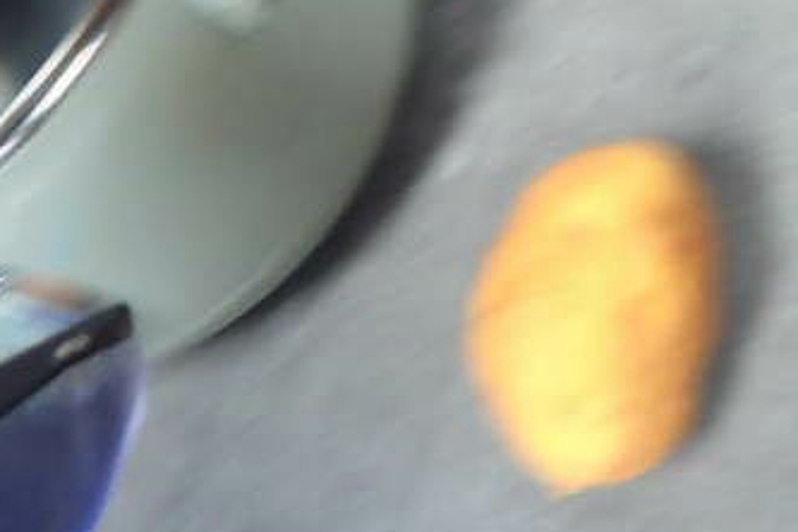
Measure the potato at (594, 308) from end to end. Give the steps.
Actual size ≈ 9.0 cm
Edges: (594, 147), (594, 487)
Size in pixels = 487 − 147 = 340 px
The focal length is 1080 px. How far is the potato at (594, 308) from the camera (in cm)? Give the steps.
Depth = focal length × actual size / size in pixels = 1080 × 9.0 / 340 = 28.6 cm
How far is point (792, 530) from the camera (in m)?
0.285
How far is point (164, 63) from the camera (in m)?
0.282
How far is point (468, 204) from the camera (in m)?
0.366
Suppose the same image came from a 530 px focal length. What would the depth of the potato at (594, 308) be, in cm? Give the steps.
Depth = focal length × actual size / size in pixels = 530 × 9.0 / 340 = 14.0 cm
